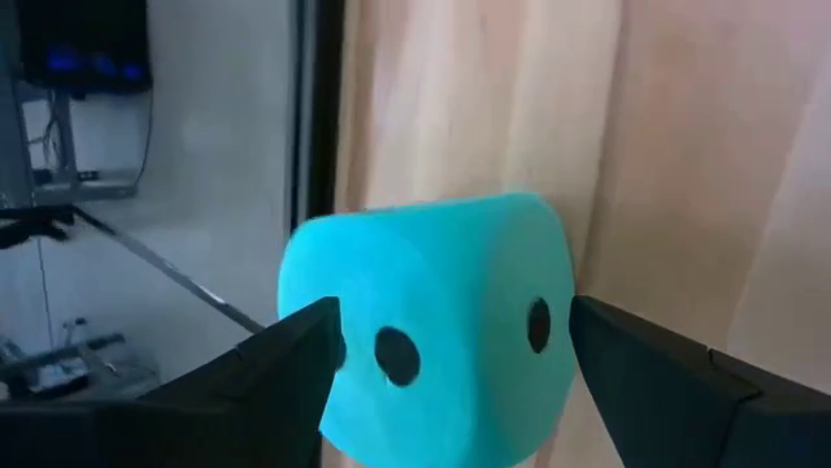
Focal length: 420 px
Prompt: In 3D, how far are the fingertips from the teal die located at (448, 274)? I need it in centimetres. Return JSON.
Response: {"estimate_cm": 1.1}

